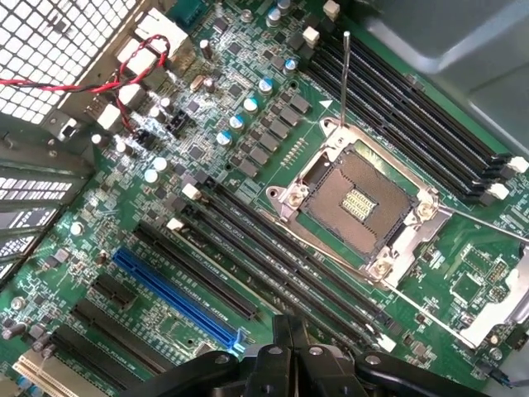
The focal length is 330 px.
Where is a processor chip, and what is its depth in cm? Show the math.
Location: (360, 206)
Opposite edges: (316, 169), (395, 231)
Size in the image = sqrt((395 - 316)**2 + (231 - 169)**2) = 100 px
Real size ~ 6.5 cm
Distance = focal length * real size / size in the image = 330 * 6.5 / 100 = 21.4 cm
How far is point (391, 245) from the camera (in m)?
0.209
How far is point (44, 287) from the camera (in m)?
0.203
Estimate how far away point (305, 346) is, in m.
0.112
